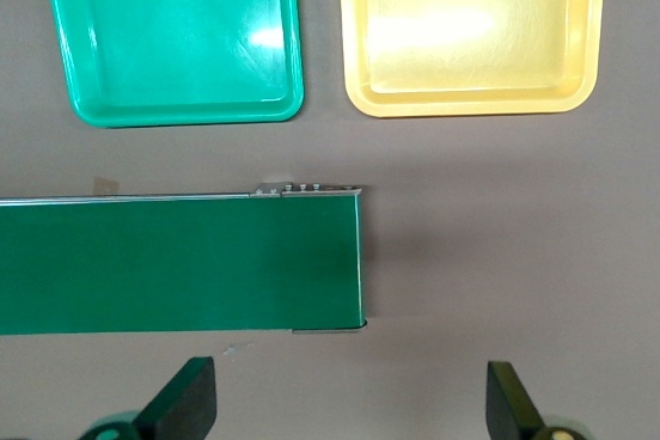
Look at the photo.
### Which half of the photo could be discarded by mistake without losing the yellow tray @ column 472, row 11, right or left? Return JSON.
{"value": "left"}

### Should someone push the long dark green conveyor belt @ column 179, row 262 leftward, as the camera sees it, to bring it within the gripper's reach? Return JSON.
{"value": "no"}

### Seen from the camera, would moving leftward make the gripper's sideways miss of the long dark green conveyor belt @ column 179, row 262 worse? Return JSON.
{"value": "no"}

